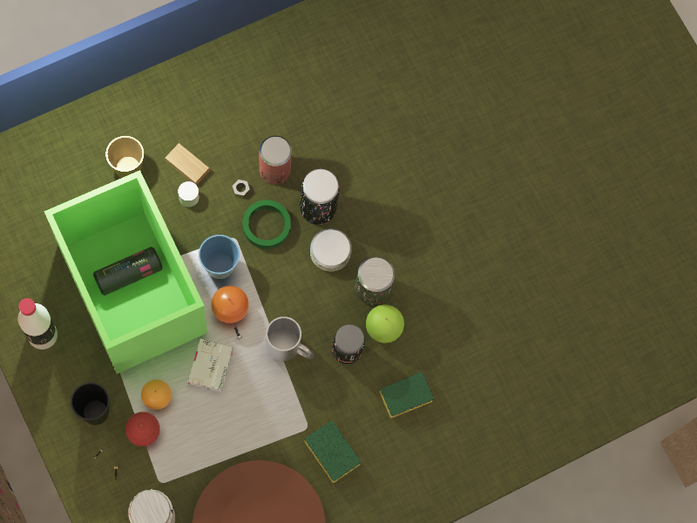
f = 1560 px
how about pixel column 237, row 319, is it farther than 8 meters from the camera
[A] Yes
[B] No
[B]
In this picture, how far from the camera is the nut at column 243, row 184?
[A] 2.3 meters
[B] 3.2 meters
[B]
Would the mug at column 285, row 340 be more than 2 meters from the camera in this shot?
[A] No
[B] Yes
[B]
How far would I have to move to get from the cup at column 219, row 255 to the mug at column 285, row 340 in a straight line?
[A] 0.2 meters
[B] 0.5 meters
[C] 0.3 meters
[A]
